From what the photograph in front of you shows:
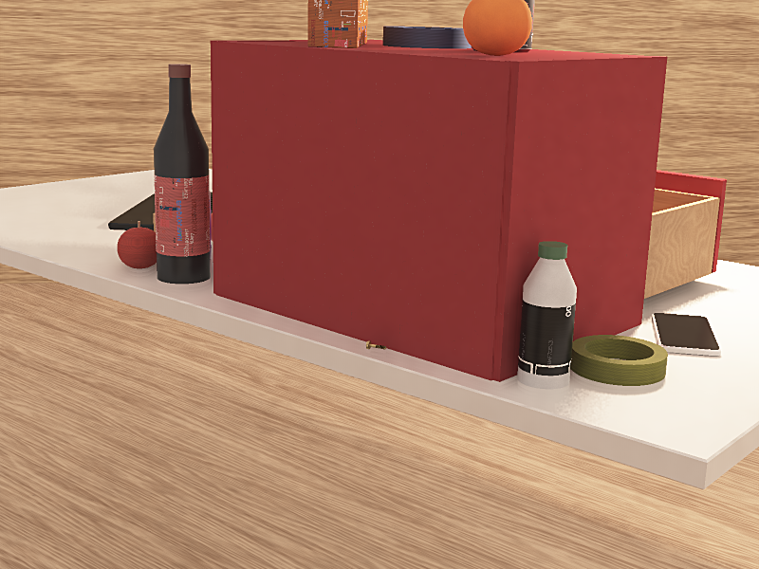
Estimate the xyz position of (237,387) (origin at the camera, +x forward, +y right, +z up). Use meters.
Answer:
(2.882, -0.390, -0.283)

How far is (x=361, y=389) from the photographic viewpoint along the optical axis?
2895 millimetres

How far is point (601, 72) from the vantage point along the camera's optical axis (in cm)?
115.7

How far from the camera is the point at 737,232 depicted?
4.293 meters

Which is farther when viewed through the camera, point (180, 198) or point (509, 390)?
point (180, 198)

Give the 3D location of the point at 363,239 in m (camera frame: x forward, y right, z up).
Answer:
(1.219, -0.018, 0.052)

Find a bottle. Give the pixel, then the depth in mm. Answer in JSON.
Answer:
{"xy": [547, 321], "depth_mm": 1089}

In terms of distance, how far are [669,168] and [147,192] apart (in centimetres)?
259.7

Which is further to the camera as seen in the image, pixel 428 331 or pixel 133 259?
pixel 133 259

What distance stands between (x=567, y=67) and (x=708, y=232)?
0.516 m

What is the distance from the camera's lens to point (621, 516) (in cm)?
220.9

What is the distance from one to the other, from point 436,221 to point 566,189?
14.8cm

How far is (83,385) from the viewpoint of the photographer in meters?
2.863

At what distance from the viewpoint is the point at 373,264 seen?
1.216 metres

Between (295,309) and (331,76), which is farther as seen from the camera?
(295,309)

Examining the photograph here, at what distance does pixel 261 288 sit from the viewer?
4.457ft

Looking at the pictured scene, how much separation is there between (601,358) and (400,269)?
0.243m

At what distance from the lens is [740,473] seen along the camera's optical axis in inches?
95.73
